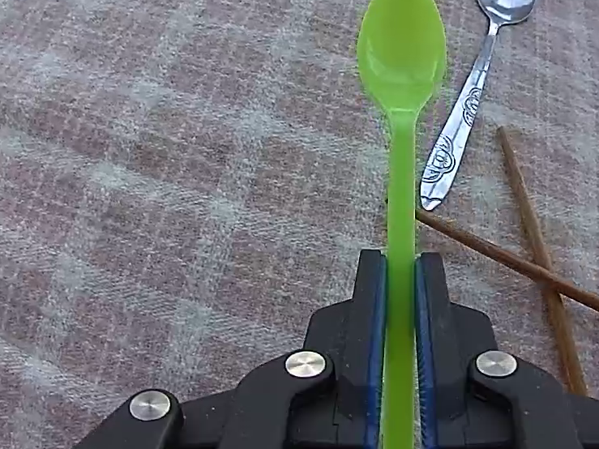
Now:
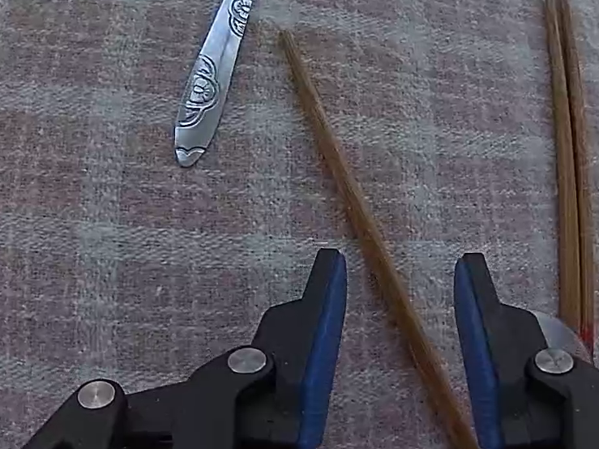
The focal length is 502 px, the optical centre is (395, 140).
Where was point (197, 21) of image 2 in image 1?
[438, 109]
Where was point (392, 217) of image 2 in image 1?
[563, 271]
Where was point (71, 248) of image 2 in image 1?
[331, 252]
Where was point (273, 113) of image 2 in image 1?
[489, 184]
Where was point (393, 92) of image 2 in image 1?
[571, 183]
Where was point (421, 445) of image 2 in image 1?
hidden
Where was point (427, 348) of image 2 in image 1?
[576, 370]
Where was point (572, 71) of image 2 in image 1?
out of view
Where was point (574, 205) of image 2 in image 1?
out of view
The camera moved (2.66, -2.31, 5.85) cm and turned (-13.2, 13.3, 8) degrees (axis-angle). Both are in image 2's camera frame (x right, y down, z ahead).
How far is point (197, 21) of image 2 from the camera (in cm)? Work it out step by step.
Same point in image 1: (438, 109)
Lens distortion: too large to triangulate
Depth by eye ≈ 14.7 cm
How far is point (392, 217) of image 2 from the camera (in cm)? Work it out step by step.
Same point in image 1: (563, 271)
Lens distortion: too large to triangulate
Depth by eye ≈ 15.2 cm
